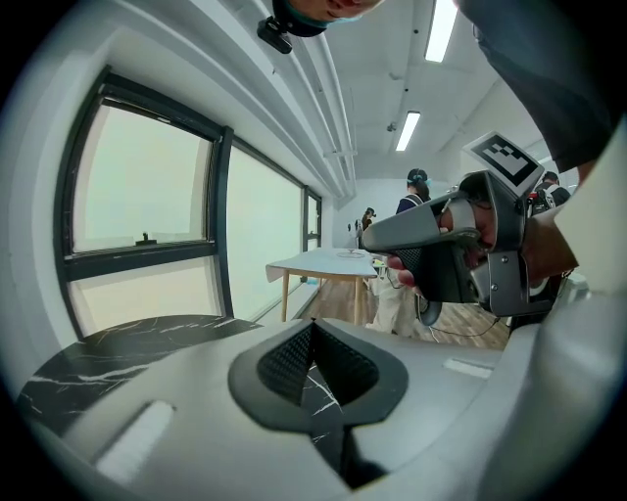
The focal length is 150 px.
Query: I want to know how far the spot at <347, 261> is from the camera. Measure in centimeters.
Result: approximately 125.9 centimeters
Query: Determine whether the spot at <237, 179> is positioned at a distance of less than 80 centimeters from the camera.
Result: no
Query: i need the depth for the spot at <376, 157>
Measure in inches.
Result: approximately 143.5 inches
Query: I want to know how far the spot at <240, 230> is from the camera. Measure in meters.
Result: approximately 1.222 meters
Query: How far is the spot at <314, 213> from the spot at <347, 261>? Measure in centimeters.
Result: approximately 208.9 centimeters
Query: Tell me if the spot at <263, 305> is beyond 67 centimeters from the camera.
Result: yes
